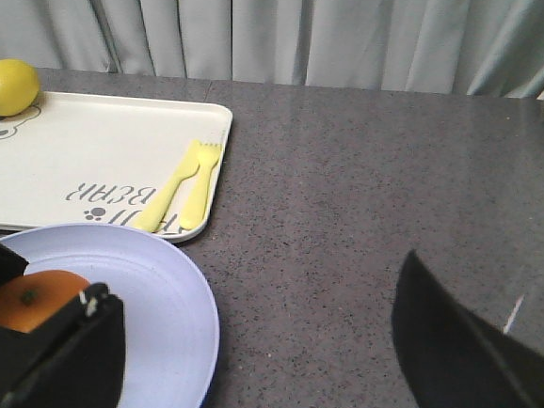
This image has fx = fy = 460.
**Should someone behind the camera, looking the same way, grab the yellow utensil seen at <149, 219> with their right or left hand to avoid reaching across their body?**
Left.

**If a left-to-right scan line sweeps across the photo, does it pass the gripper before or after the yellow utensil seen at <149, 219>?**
After.

